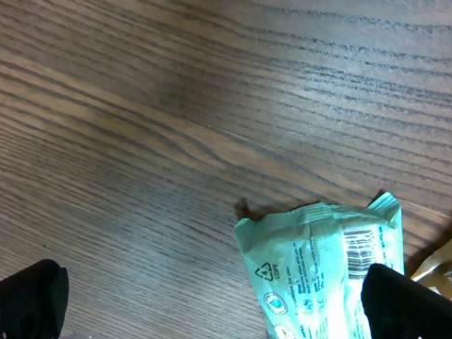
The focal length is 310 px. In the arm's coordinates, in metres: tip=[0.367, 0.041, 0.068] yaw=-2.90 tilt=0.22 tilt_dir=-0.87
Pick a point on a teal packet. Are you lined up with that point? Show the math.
Teal packet: at (312, 248)
Where the gripper would land: (220, 197)
Gap right in the image ≈ 0.046 m
Gap up in the image ≈ -0.015 m
Image right, in the arm's axes = (cos(yaw), sin(yaw)) = (cos(-2.90), sin(-2.90)) = (-0.971, -0.239)
Image up, in the arm's axes = (-sin(yaw), cos(yaw)) = (0.239, -0.971)
Move = gap right × image right + gap up × image up = 0.046 × (-0.971, -0.239) + (-0.015) × (0.239, -0.971) = (-0.048, 0.004) m
New position = tip + move = (0.367, 0.041) + (-0.048, 0.004) = (0.319, 0.045) m
Distance to move = √((-0.048)² + 0.004²) = 0.048 m
Lined up (within 0.02 m)? 0.048 ≥ 0.02, so no
